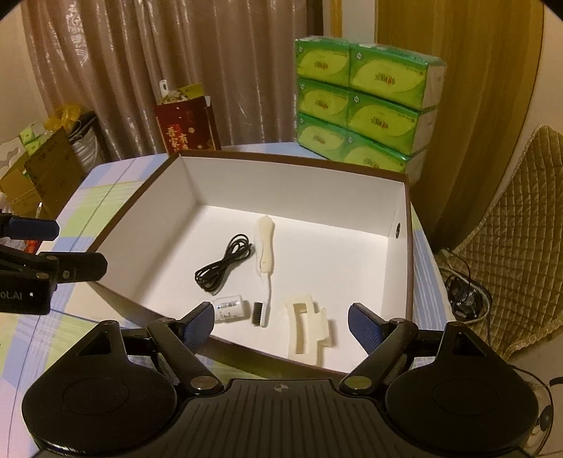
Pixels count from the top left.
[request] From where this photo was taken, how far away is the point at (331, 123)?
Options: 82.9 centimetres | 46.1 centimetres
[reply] 46.1 centimetres
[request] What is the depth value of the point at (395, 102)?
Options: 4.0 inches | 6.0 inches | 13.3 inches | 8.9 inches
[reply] 13.3 inches
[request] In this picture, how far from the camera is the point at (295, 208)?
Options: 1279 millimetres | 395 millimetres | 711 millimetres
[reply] 395 millimetres
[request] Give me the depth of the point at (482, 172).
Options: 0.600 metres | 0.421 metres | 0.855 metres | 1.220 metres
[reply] 0.600 metres
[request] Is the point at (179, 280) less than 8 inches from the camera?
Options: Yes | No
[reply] No
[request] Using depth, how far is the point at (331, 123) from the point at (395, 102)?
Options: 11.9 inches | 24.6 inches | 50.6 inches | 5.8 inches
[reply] 5.8 inches
